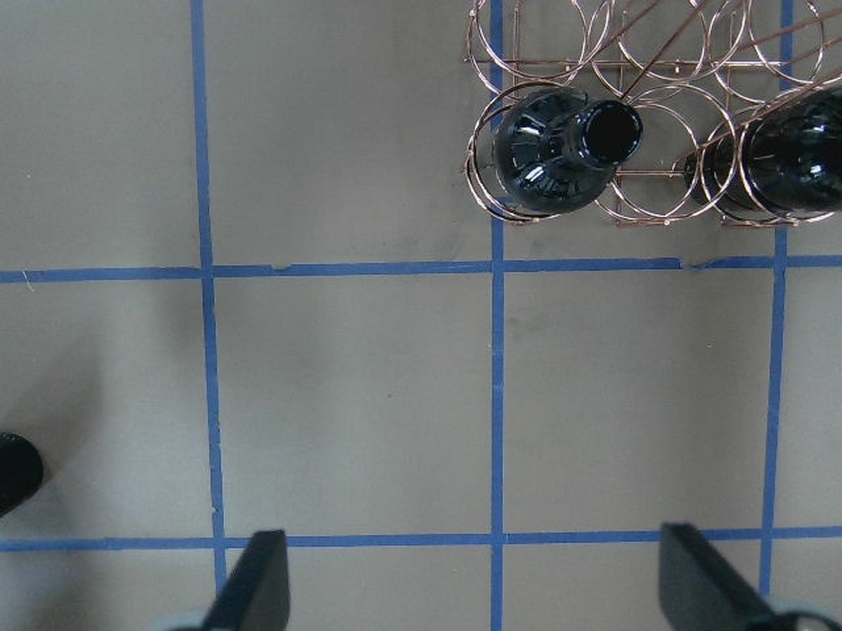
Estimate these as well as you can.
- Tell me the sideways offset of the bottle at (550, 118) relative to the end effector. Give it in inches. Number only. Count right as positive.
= 2.2
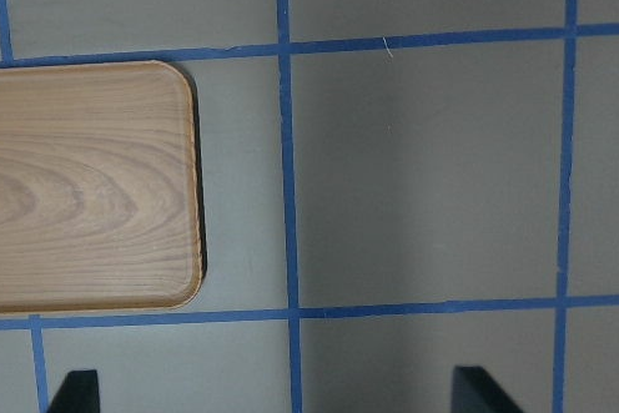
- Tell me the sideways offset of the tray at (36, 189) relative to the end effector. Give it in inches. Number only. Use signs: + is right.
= -7.4
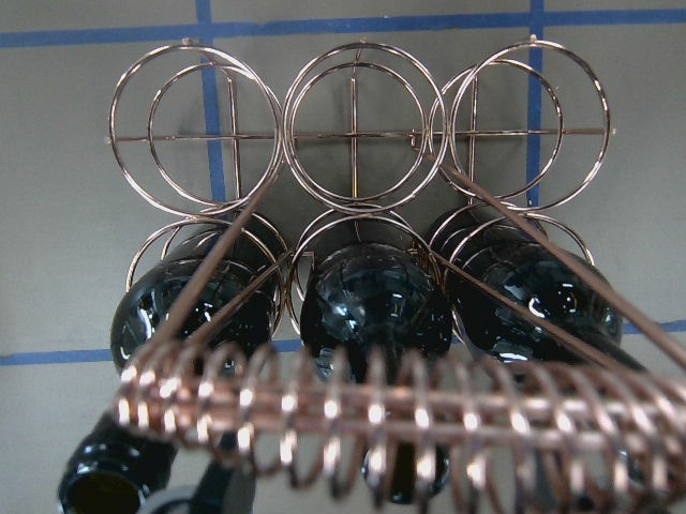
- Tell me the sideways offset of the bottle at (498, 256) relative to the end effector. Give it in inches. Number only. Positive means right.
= 2.5
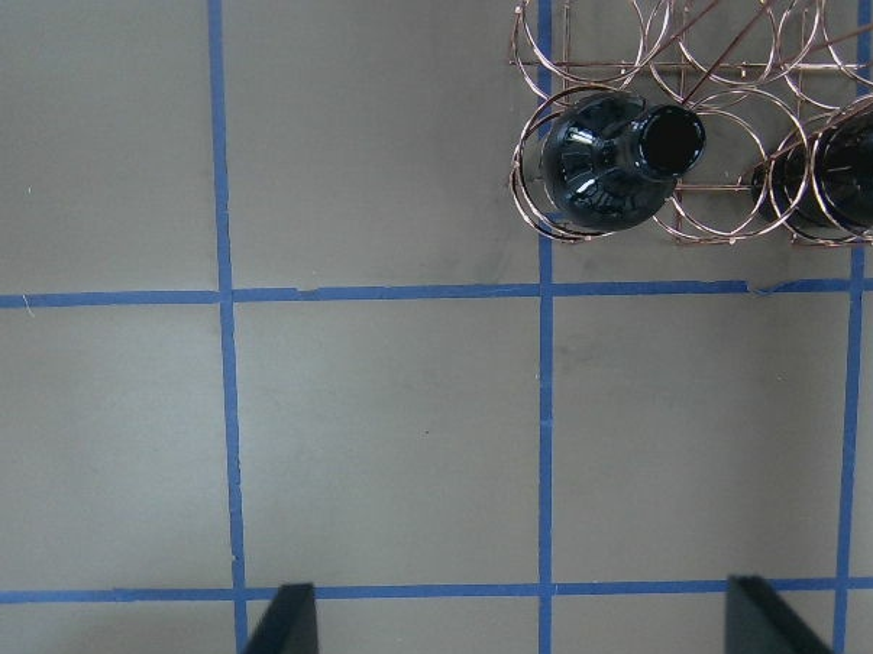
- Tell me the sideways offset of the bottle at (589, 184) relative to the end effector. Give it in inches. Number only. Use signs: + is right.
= 1.9
